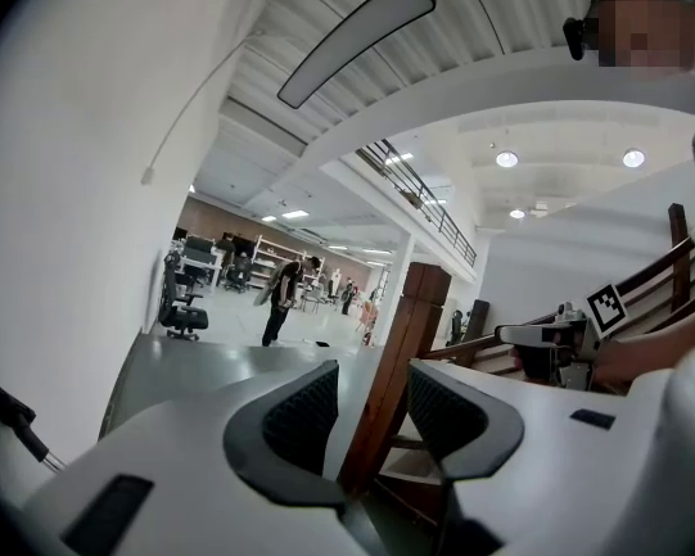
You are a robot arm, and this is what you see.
[request] how far away is the spot at (431,114) from the camera in this shot
Answer in a sentence.
[reply] The camera's distance to the spot at (431,114) comes out to 0.98 metres.
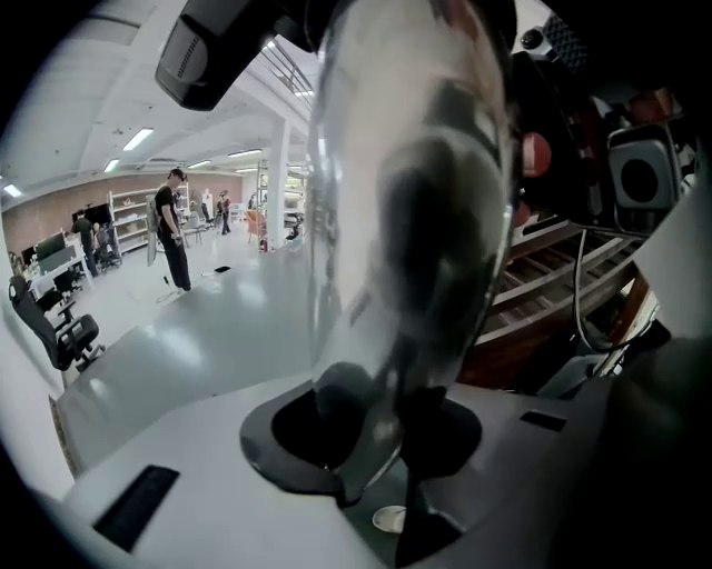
[request] how far away is the spot at (274,188) from the camera in this shot
Answer in a sentence.
[reply] The camera's distance to the spot at (274,188) comes out to 2.54 metres.
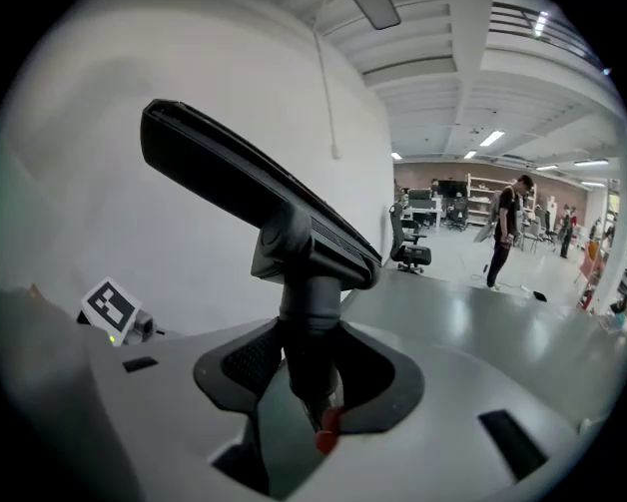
[request] how far away is the spot at (364,211) from the camera in this shot
Answer in a sentence.
[reply] The camera's distance to the spot at (364,211) comes out to 1.48 metres.
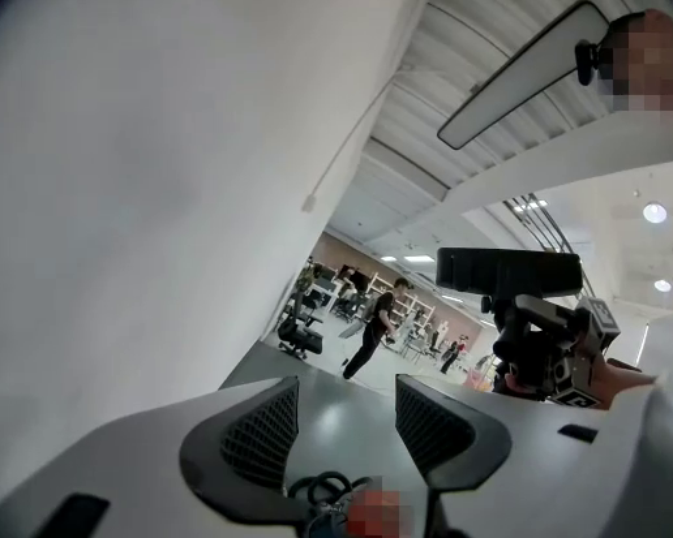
[request] how far away is the spot at (287,207) from the camera in this shot
Answer in a sentence.
[reply] The camera's distance to the spot at (287,207) comes out to 0.81 metres.
